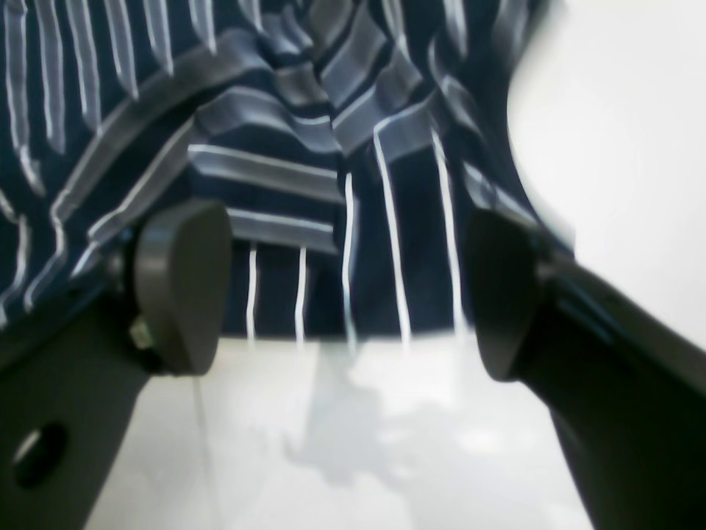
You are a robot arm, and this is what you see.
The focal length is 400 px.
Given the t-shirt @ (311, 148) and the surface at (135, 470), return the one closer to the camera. t-shirt @ (311, 148)
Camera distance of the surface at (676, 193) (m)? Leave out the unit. 0.189
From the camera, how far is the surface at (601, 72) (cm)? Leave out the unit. 19.5
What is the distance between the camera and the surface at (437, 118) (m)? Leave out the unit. 0.203
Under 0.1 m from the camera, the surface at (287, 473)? No
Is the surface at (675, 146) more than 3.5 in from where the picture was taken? Yes
